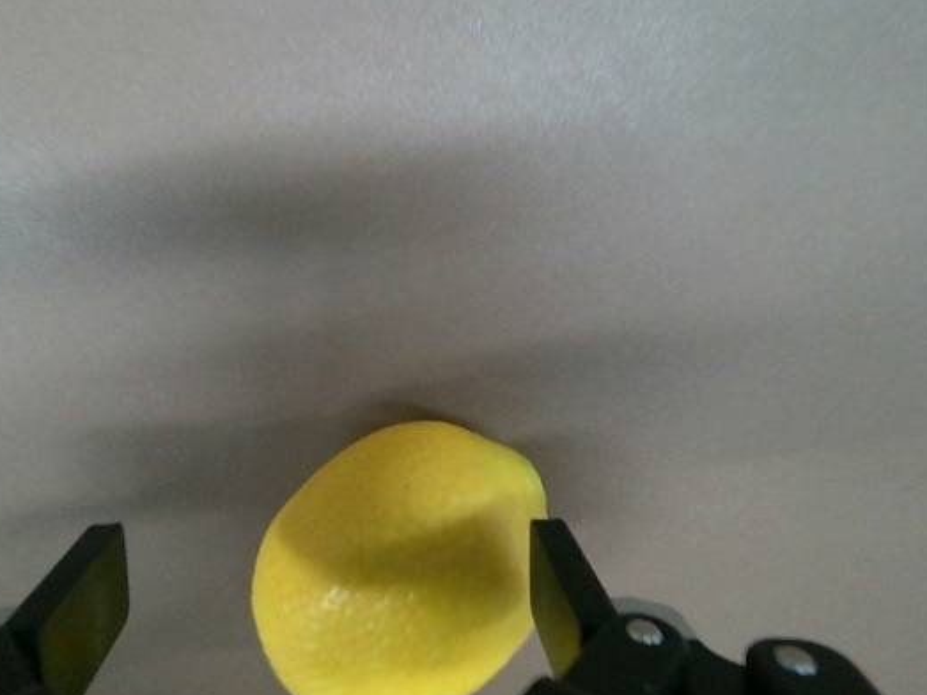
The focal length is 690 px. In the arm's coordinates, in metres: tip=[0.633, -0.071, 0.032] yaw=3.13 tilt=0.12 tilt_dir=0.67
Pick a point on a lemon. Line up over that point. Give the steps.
Lemon: pixel (397, 589)
Where the gripper would land: (329, 530)
Error right in the picture ≈ 0.017 m
Error up in the picture ≈ 0.000 m
Picture right, in the arm's axes = (cos(yaw), sin(yaw)) = (cos(3.13), sin(3.13)) = (-1.000, 0.012)
Picture up, in the arm's axes = (-sin(yaw), cos(yaw)) = (-0.012, -1.000)
Move = error right · picture right + error up · picture up = 0.017 · (-1.000, 0.012) + 0.000 · (-0.012, -1.000) = (-0.017, 0.000) m
New position = tip + move = (0.633, -0.071) + (-0.017, 0.000) = (0.616, -0.071) m
Length of the move = √((-0.017)² + 0.000²) = 0.017 m
Lined up to begin with (within 0.02 m)? 0.017 < 0.02, so yes
